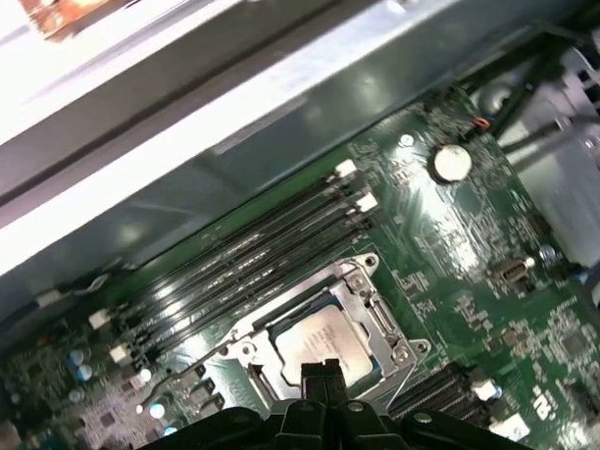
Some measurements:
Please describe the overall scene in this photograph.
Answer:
A green circuit board lies inside a metal chassis, with a processor seated in an open metal socket frame and dark memory slots on either side of it. A round silver coin cell battery is mounted on the board, and grey metal panels run diagonally across the upper left. A black gripper extends into view from the bottom edge.
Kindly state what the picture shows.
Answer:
The picture shows a black gripper positioned over the processor socket of a green computer motherboard inside a metal enclosure.
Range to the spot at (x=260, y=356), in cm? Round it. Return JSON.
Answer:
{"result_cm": 21}
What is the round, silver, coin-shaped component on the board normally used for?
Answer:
Supplying backup power
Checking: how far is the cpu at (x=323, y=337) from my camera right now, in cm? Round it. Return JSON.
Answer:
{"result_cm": 21}
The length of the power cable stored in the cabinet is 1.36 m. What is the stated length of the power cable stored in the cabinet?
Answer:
The stated length of the power cable is 1.36 m.
